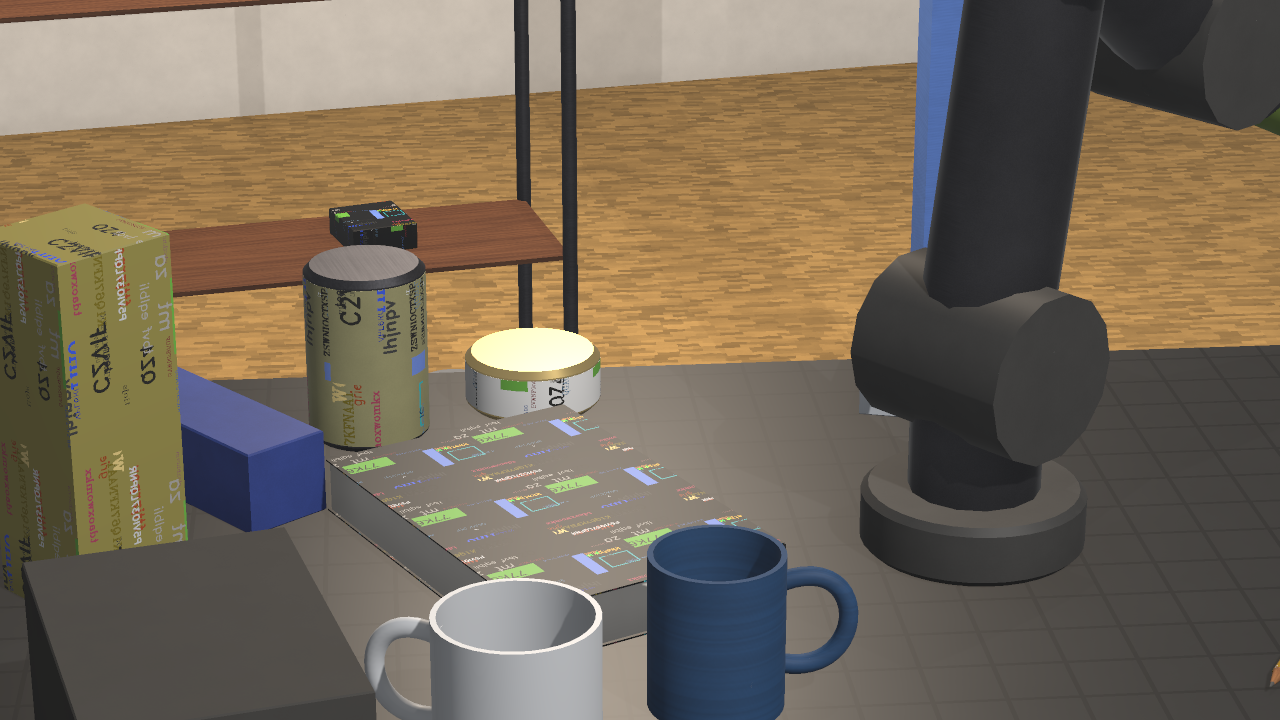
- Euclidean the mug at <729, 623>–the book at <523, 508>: 0.23 metres
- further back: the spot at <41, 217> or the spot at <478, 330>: the spot at <478, 330>
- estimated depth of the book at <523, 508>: 1.62 metres
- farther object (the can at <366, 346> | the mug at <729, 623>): the can
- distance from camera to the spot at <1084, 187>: 4.43 metres
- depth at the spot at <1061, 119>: 1.55 metres
